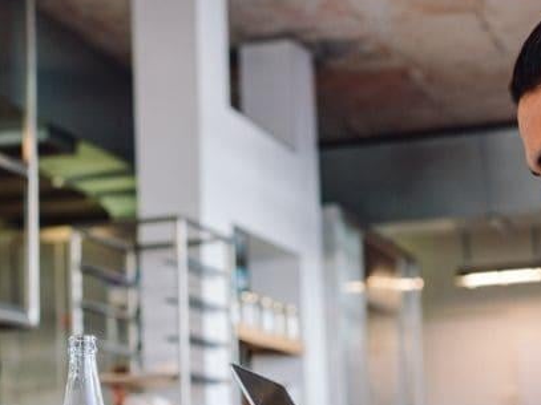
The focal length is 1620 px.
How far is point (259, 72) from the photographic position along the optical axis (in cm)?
839

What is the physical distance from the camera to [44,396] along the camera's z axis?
8.11m

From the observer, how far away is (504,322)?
12.4 metres

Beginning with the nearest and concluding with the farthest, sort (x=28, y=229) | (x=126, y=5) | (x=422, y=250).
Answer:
(x=28, y=229) < (x=126, y=5) < (x=422, y=250)

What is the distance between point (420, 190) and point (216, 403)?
348 centimetres

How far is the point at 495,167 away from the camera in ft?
31.8

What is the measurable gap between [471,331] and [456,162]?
294 centimetres

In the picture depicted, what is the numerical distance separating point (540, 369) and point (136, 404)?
6.24 m

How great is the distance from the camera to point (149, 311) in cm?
661

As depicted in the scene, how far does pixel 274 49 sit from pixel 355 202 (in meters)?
1.89

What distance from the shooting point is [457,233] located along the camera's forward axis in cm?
1242

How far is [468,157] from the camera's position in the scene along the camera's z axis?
32.1ft

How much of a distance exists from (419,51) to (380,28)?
513 millimetres

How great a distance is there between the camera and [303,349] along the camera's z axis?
8097 millimetres

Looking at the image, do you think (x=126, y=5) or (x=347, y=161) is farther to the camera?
(x=347, y=161)

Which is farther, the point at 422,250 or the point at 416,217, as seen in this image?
the point at 422,250

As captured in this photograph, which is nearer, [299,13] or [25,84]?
[25,84]

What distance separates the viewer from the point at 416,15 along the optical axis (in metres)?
8.04

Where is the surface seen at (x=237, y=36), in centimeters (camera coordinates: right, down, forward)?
(-17, -84, 821)

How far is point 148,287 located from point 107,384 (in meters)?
0.43

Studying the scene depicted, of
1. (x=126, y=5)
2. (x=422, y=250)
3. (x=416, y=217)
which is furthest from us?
(x=422, y=250)

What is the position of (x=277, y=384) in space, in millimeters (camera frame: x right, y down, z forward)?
(9, 233, 2068)

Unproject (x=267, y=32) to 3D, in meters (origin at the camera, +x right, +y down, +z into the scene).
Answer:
(-0.01, -0.85, 8.16)
